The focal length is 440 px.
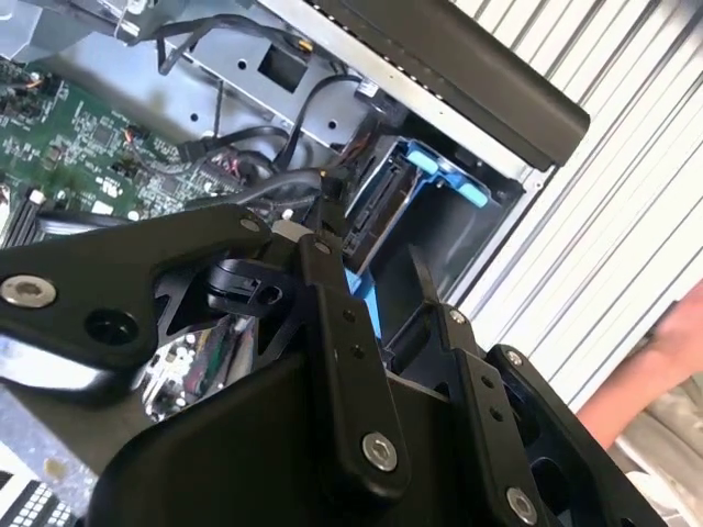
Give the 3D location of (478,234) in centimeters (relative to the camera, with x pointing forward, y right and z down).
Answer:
(24.8, 7.3, -1.6)

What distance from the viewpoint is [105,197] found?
13.16 inches

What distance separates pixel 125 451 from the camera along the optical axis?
55 mm

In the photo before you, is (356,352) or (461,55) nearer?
(356,352)

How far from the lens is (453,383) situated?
0.094 m

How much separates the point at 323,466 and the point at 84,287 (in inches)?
1.81

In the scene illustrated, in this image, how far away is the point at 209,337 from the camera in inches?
11.71

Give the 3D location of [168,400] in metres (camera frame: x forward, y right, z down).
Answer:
(0.387, -0.162, 0.123)

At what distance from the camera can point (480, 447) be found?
0.243 ft

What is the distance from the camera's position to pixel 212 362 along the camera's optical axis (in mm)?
323

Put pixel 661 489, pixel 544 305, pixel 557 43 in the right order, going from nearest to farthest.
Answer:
pixel 557 43 → pixel 544 305 → pixel 661 489

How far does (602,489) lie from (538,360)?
40.0 centimetres

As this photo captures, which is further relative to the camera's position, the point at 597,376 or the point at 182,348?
the point at 597,376

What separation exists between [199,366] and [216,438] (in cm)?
26.2

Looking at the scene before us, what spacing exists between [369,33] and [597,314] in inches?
15.09

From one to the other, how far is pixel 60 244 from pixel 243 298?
40 mm

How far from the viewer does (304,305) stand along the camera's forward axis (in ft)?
0.310

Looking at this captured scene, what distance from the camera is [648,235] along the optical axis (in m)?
0.417

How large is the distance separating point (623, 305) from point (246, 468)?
480 millimetres

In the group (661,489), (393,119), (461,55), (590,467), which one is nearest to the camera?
(590,467)

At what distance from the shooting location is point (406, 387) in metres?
0.090

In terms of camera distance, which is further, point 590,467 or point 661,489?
point 661,489

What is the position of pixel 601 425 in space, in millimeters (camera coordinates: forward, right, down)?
(565, 330, 214)
